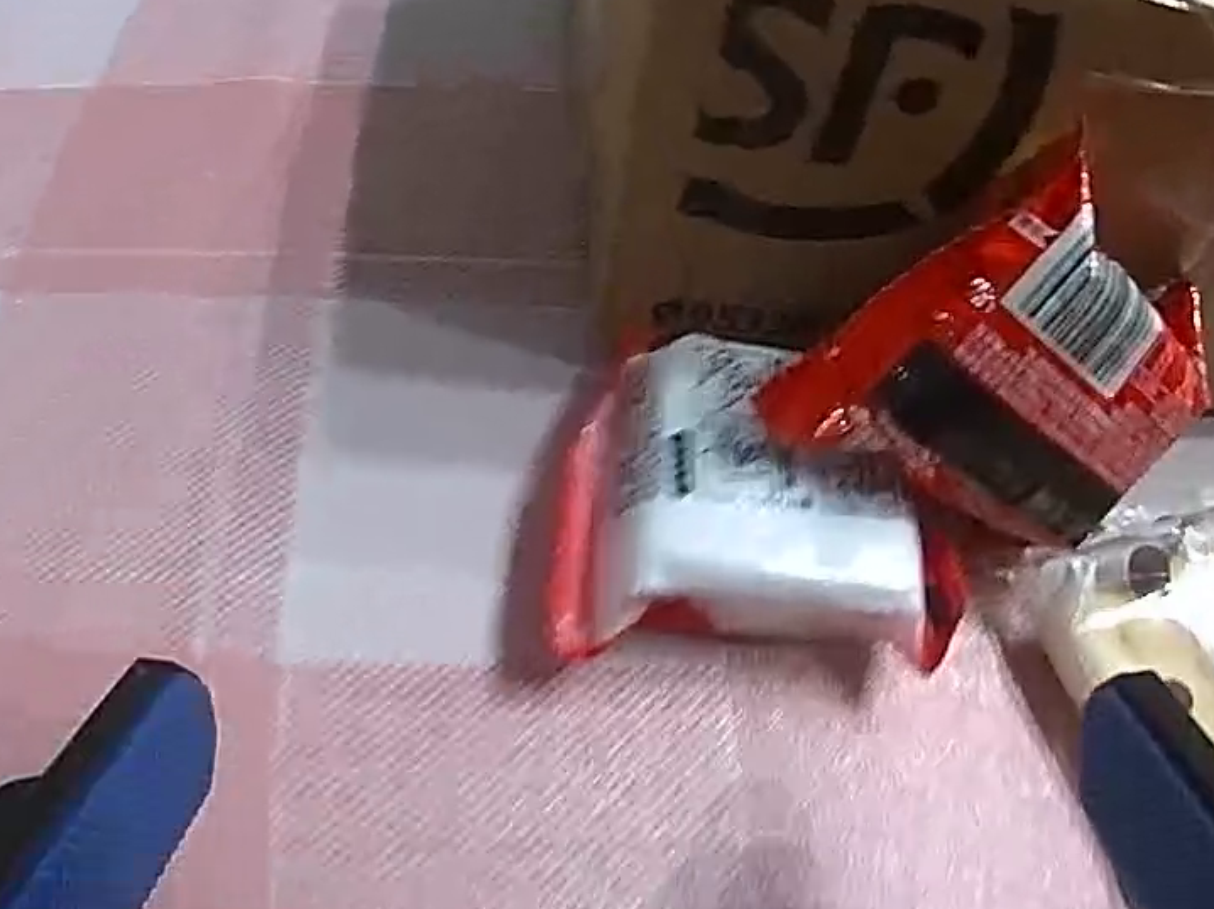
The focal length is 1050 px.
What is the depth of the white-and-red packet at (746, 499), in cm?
17.3
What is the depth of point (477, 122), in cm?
24.9
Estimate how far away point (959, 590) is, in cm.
16.4
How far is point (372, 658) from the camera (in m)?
0.161
